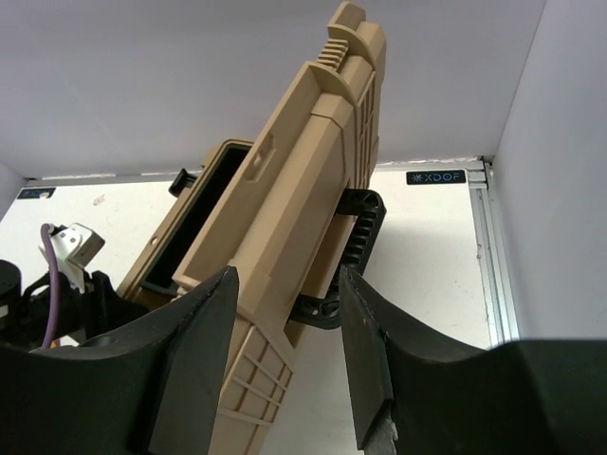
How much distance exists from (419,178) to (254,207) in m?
0.538

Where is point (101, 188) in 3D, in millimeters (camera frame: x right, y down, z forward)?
(-500, -111, 914)

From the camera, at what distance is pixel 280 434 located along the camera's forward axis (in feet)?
1.783

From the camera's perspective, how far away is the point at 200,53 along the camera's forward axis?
2.057ft

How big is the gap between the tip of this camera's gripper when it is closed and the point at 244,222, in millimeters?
128

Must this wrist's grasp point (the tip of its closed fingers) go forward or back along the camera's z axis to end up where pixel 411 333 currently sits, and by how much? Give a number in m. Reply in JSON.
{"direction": "back", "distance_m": 0.067}

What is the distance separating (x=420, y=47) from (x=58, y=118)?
0.753m

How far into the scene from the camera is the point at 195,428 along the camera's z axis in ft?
0.306

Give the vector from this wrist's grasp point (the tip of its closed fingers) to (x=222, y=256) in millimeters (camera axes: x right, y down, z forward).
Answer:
(-49, -1, 104)

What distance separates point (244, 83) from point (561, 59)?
480 mm

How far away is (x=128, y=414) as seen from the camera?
60 millimetres

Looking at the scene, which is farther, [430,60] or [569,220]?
[430,60]

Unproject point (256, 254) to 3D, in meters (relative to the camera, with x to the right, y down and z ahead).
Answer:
(-0.033, 0.015, 0.262)

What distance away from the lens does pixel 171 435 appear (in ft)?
0.255

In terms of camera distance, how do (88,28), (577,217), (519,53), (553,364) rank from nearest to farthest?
1. (553,364)
2. (577,217)
3. (519,53)
4. (88,28)

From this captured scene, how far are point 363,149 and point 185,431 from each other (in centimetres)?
35.9

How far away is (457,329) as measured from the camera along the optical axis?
57.3cm

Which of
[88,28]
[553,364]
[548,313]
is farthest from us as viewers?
[88,28]

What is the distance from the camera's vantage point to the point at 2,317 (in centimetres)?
35.9

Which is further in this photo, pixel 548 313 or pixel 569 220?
pixel 548 313

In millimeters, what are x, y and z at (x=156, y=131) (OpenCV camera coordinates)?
(-318, -219, 796)

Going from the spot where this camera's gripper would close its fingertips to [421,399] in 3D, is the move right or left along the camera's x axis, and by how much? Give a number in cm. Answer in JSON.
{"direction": "right", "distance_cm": 2.3}

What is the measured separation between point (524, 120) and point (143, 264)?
616 millimetres

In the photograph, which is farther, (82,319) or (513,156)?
(513,156)

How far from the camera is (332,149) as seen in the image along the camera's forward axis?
317 mm

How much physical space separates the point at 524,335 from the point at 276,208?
0.481 meters

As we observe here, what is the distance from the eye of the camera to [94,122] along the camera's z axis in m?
0.797
